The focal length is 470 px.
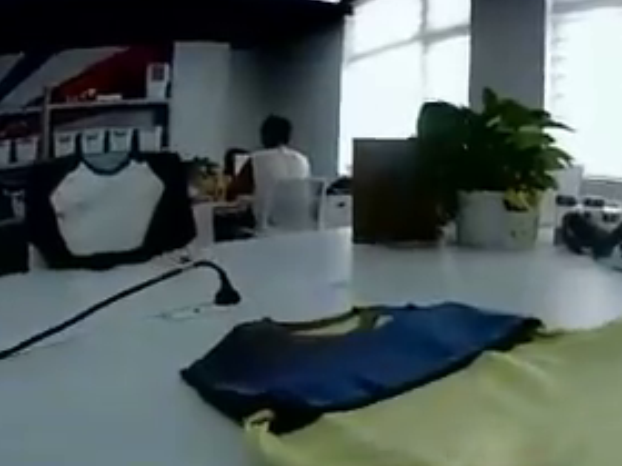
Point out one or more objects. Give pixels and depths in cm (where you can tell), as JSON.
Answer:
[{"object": "black cable", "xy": [67, 325]}, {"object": "potted plant", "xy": [492, 147], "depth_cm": 97.3}, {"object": "yellow garment", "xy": [514, 409], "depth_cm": 24.4}]

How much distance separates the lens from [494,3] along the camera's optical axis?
2.81m

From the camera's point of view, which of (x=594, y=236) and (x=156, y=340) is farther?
(x=594, y=236)

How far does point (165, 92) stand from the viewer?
4.98 meters

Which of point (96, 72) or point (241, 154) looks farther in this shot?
point (96, 72)

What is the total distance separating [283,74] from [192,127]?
52.26 inches

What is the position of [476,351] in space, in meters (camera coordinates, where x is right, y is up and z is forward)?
(0.136, -0.100, 0.363)

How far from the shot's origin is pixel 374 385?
0.33 m

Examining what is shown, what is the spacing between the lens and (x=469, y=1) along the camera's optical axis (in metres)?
3.01

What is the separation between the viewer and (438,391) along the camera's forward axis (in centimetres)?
30.4

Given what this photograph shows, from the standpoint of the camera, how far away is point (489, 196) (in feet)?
3.25

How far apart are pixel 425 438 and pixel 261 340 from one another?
0.23 meters

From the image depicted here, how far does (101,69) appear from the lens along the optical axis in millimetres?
4721

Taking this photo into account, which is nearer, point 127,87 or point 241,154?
point 241,154

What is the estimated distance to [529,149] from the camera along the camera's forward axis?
93.7 cm

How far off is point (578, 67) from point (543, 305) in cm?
245.6

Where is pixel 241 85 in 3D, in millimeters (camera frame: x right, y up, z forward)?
(-941, 1783, 5545)

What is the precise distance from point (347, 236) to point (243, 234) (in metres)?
1.94
